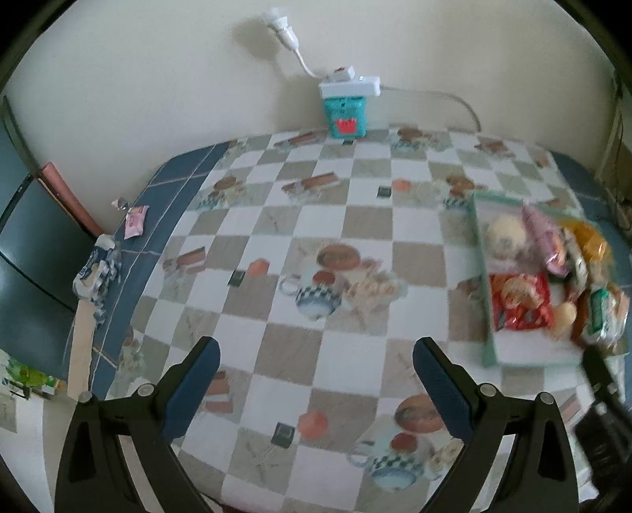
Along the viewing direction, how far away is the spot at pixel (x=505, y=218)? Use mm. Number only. 233
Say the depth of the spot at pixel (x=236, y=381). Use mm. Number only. 231
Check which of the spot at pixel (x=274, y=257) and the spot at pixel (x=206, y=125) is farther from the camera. spot at pixel (x=206, y=125)
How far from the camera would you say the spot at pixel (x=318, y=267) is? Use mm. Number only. 296
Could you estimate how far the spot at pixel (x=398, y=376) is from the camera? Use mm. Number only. 205
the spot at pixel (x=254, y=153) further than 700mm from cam nope
